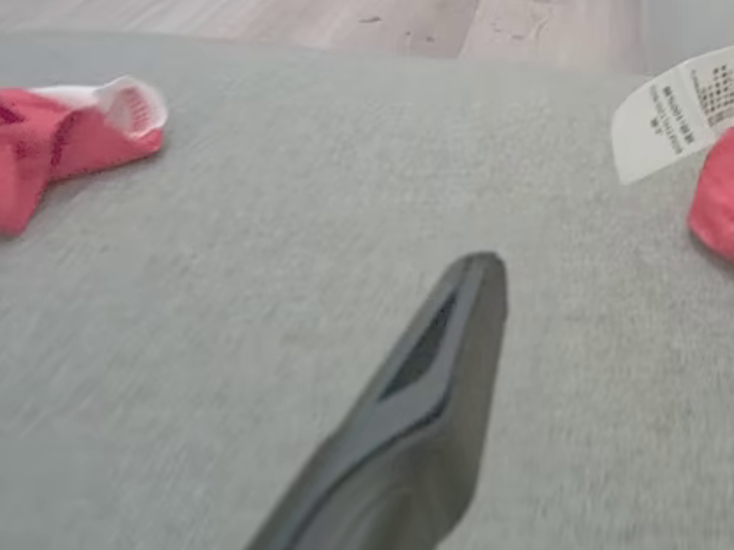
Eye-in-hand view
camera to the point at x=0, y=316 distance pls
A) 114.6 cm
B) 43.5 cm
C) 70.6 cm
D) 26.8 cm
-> D
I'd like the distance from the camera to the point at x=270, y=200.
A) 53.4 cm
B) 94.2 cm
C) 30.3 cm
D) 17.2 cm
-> C
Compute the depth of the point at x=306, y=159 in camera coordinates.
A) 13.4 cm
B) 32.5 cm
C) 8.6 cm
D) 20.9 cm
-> B
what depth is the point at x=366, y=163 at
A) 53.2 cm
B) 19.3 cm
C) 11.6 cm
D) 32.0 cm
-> D
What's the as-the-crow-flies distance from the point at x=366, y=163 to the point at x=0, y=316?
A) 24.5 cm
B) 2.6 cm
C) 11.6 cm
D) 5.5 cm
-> C
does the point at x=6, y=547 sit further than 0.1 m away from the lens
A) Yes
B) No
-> A
